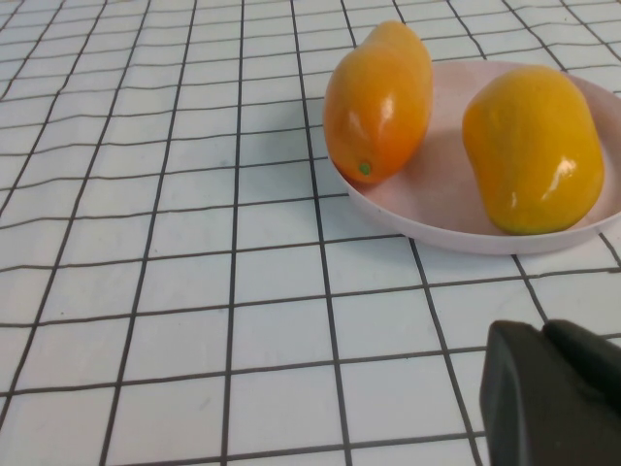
[request] Is the distance from the camera to the surface at <512, 247> smaller than the distance from the camera to the surface at <524, 14>? True or false?
[reply] true
[request] Of the surface at <565, 311> and the surface at <610, 48>, is the latter farther from the camera? True or false?
[reply] true
[request] From the camera, how far is the surface at <129, 428>?
[reply] approximately 245 mm
[request] What's the depth to the surface at <391, 321>?
[reply] approximately 275 mm
[request] Can you tell how far the surface at <563, 176> is from the camera?
[reply] approximately 271 mm
